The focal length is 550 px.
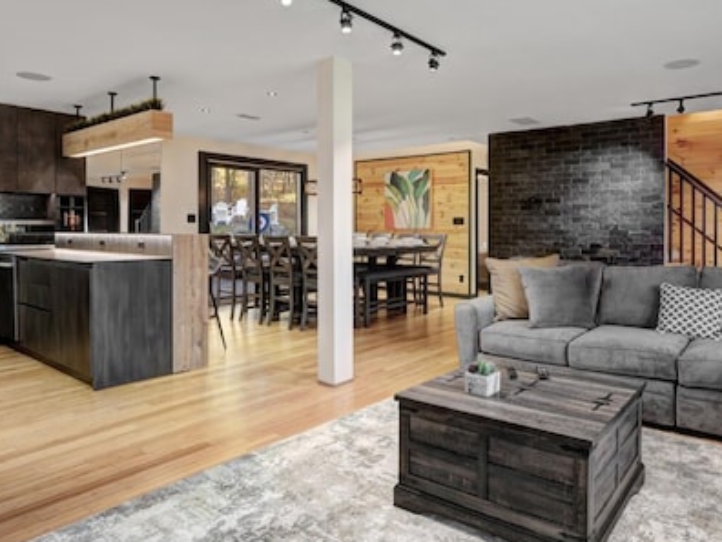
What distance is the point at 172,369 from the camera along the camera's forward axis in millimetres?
4660

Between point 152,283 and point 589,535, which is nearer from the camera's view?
point 589,535

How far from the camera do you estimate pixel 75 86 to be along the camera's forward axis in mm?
5270

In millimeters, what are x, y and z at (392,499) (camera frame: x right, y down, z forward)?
(153, 980, 2459)

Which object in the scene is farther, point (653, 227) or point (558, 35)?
point (653, 227)

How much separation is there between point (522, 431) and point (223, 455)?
169 cm

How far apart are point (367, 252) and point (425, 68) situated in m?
2.56

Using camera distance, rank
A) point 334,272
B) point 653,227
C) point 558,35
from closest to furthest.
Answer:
point 558,35 → point 334,272 → point 653,227

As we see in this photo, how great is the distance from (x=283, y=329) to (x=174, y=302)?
1.84 meters

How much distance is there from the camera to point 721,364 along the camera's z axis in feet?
9.41

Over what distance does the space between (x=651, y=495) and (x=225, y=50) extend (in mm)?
3853

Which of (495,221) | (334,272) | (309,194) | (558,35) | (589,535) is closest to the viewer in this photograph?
(589,535)

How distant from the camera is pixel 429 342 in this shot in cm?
558

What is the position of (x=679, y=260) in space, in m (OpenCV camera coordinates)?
(4.19, -0.14, 6.74)

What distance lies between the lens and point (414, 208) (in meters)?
9.35

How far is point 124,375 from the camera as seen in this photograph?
14.5 feet

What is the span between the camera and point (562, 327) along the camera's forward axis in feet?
12.2

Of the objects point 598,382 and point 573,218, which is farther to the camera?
point 573,218

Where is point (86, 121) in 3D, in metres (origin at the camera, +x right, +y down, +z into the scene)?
(-2.82, -1.58, 5.95)

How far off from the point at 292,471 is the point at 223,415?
1014 mm

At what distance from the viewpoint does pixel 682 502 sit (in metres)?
2.31

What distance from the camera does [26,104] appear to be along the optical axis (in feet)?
20.1

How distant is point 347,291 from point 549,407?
7.52 feet
